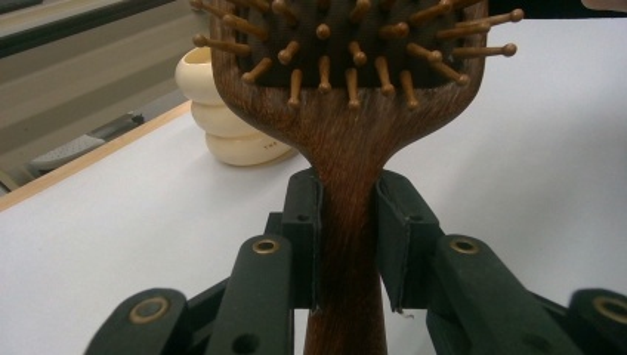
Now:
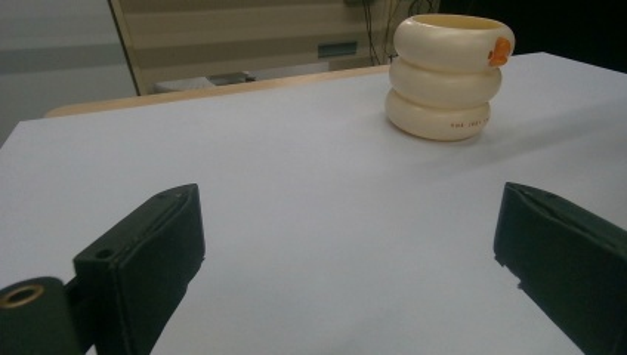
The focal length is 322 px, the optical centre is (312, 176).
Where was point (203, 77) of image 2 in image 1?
[83, 136]
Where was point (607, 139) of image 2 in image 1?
hidden
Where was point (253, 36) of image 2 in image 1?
[117, 75]
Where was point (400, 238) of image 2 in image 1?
hidden
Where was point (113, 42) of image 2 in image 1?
out of view
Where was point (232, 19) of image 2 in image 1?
[85, 67]
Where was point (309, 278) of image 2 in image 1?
out of view
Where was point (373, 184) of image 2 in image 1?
[196, 246]
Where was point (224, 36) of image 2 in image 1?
[83, 87]
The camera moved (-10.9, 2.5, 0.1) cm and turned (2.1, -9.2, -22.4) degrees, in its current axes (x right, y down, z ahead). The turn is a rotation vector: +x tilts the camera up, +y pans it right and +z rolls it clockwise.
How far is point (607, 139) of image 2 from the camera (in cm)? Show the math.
In image 1: hidden, so can't triangulate
Estimated depth ≈ 31.6 cm
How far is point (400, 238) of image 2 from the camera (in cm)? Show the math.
In image 1: hidden, so can't triangulate
Estimated depth ≈ 20.0 cm
